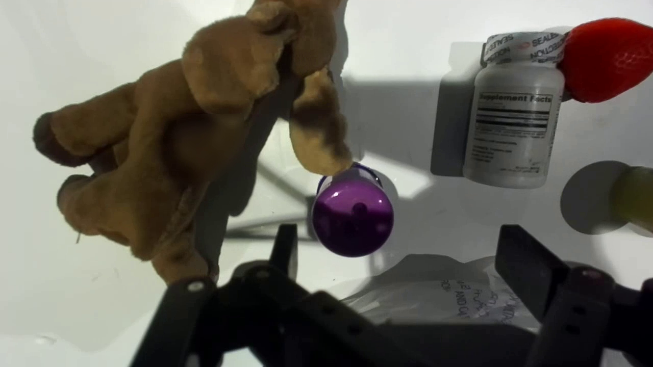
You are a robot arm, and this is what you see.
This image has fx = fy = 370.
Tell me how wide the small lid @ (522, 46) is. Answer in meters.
0.015 m.
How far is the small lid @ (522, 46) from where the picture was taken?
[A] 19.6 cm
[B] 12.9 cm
[A] 19.6 cm
